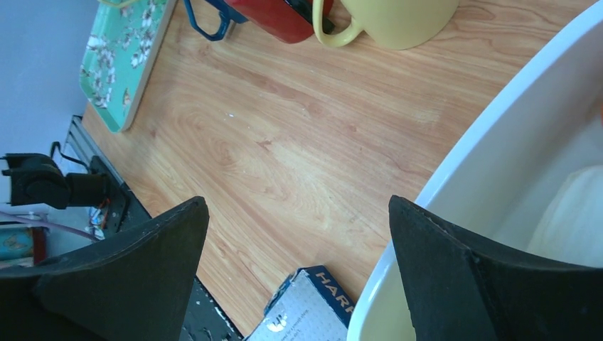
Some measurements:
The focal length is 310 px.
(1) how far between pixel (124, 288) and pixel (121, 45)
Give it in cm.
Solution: 68.5
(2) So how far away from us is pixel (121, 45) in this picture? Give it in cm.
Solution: 61.8
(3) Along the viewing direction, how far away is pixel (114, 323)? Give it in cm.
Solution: 7.7
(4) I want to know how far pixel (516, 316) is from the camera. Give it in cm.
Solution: 6.2
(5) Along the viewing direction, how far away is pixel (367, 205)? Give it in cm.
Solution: 26.7
